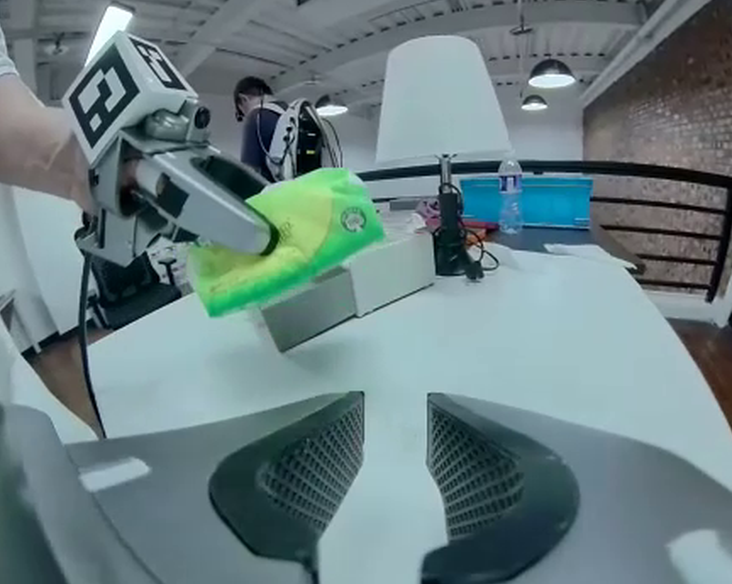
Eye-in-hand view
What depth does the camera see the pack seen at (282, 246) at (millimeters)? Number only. 154
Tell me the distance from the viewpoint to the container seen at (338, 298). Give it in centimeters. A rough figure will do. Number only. 31
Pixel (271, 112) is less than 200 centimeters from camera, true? yes
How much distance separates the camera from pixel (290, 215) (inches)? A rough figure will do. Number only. 6
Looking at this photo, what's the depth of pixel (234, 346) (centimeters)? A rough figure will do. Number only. 32
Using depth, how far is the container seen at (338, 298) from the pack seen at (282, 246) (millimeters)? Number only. 165
